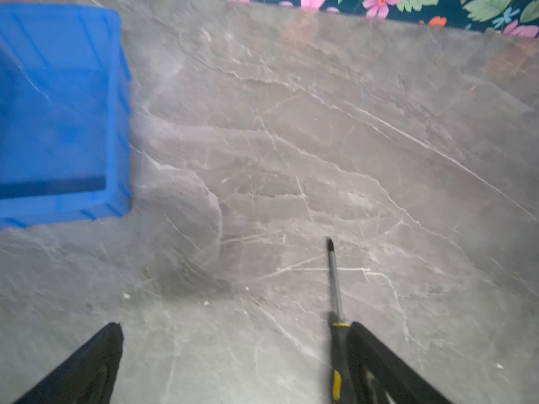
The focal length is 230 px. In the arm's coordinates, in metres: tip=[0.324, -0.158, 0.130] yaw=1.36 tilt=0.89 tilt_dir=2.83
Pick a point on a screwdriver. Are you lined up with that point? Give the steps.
Screwdriver: at (335, 292)
Going straight down, the gripper lands at: (218, 324)
Error right in the picture ≈ 0.111 m
Error up in the picture ≈ 0.025 m
Picture right, in the arm's axes = (cos(yaw), sin(yaw)) = (cos(1.36), sin(1.36)) = (0.209, 0.978)
Picture up, in the arm's axes = (-sin(yaw), cos(yaw)) = (-0.978, 0.209)
Move = error right · picture right + error up · picture up = 0.111 · (0.209, 0.978) + 0.025 · (-0.978, 0.209) = (-0.001, 0.114) m
Goal = tip + move = (0.324, -0.158) + (-0.001, 0.114) = (0.323, -0.044) m
Length of the move = √((-0.001)² + 0.114²) = 0.114 m
Lined up (within 0.02 m)? 0.114 ≥ 0.02, so no
